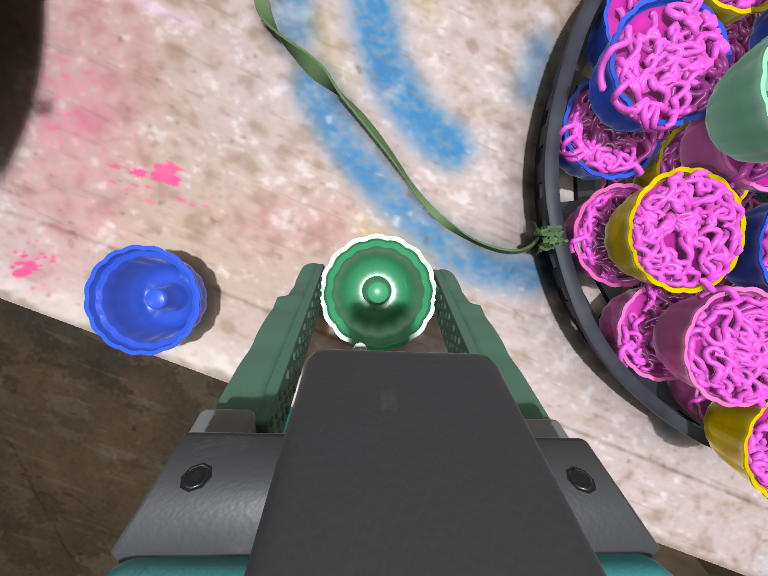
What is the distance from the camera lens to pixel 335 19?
7.51 inches

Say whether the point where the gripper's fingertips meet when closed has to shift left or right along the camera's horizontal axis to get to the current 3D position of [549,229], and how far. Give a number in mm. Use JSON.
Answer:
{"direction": "right", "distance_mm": 97}

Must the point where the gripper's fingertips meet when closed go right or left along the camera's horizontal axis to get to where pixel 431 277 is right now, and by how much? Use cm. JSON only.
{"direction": "right", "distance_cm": 2.7}

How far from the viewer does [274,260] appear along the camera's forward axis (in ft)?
0.64

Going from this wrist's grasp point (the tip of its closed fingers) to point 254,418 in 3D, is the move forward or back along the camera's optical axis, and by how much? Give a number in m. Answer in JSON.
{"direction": "back", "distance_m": 0.095}

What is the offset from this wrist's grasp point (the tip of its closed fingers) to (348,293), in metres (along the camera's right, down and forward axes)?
(-0.018, 0.007, 0.012)

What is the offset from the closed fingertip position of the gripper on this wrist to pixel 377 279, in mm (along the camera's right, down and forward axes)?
(-1, -1, 6)

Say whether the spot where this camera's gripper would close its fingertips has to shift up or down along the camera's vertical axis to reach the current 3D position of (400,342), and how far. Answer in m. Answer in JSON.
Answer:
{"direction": "down", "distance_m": 0.032}

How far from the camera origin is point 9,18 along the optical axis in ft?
0.59

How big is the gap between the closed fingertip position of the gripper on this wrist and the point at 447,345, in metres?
0.06

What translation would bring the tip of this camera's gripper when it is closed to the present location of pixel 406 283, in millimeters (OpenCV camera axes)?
(16, 2, 12)

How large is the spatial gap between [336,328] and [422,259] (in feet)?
0.18

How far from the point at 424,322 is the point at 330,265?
5.5cm

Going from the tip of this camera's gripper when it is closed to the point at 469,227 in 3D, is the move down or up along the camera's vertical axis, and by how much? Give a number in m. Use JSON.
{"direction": "up", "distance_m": 0.035}

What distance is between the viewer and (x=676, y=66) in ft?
0.45

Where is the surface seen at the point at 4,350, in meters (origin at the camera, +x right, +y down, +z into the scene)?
(-1.098, 0.181, 0.889)

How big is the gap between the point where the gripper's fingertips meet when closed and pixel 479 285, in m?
0.07

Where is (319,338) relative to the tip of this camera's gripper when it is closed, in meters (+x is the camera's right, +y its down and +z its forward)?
(-0.038, 0.037, 0.030)

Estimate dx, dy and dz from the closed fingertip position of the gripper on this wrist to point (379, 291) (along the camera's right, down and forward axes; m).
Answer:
(0.001, 0.006, -0.005)

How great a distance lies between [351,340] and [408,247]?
55 mm
